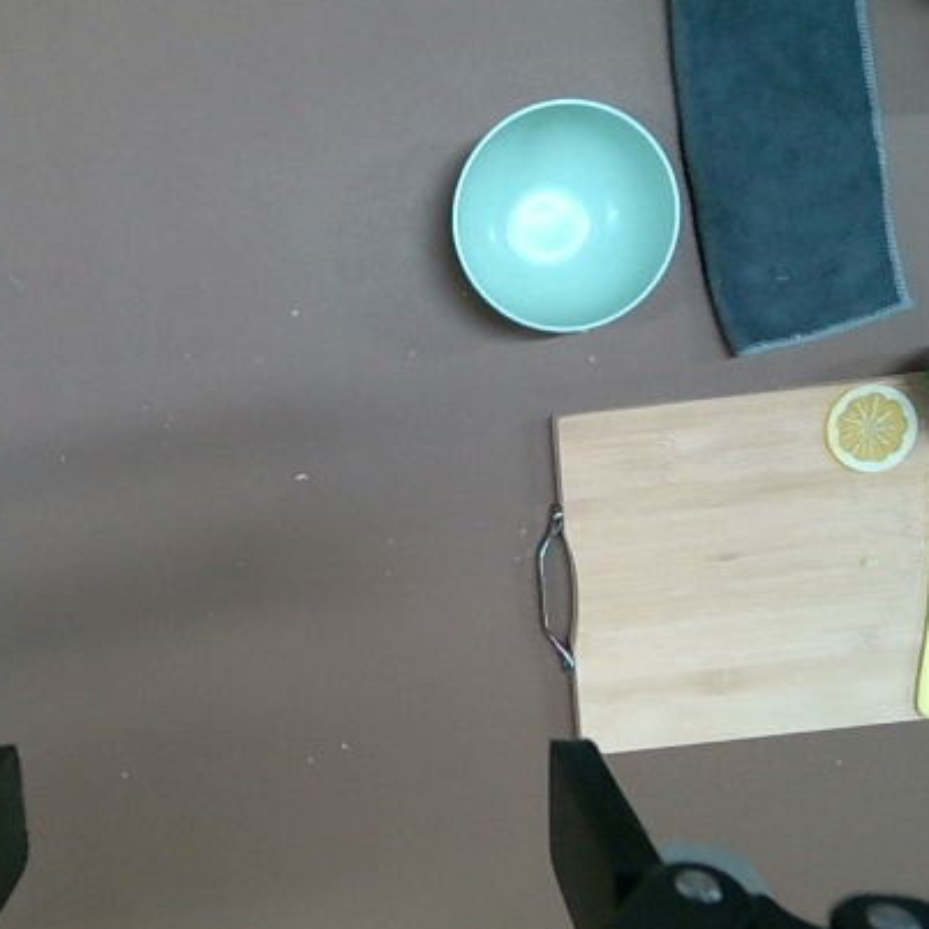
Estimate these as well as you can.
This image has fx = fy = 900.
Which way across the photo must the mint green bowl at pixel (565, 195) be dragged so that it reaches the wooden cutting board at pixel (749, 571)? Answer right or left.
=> right
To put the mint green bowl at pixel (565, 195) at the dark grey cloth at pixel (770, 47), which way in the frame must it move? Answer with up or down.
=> up
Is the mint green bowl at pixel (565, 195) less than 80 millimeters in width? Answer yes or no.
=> No.
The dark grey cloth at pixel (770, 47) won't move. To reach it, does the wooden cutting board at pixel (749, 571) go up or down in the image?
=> up
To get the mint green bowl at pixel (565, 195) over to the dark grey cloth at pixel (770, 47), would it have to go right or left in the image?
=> right
